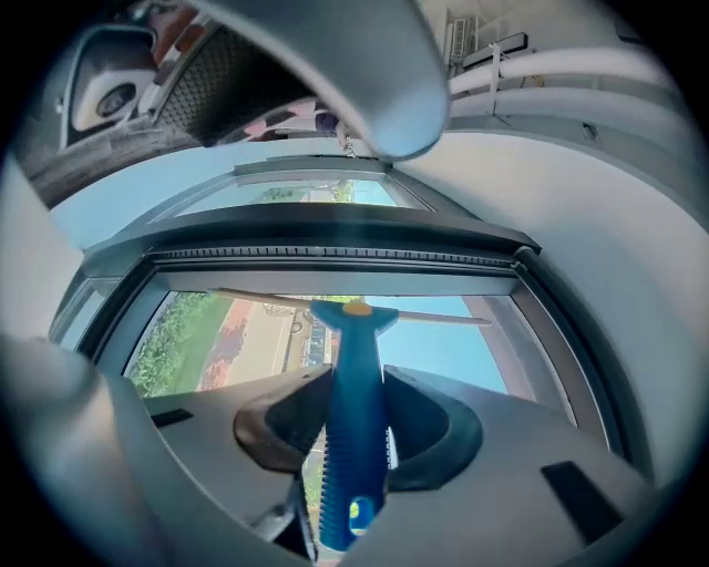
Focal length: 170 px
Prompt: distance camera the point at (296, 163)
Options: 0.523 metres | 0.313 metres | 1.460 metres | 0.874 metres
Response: 1.460 metres

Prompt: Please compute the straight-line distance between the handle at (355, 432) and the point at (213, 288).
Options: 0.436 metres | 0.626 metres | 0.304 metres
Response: 0.304 metres

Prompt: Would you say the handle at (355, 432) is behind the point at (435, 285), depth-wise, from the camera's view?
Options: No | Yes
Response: No

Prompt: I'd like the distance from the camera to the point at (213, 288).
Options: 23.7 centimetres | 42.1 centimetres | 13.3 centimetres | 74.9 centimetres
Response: 23.7 centimetres

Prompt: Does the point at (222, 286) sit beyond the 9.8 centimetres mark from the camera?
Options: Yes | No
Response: Yes

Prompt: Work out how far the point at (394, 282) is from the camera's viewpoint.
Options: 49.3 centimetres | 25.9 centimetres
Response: 25.9 centimetres

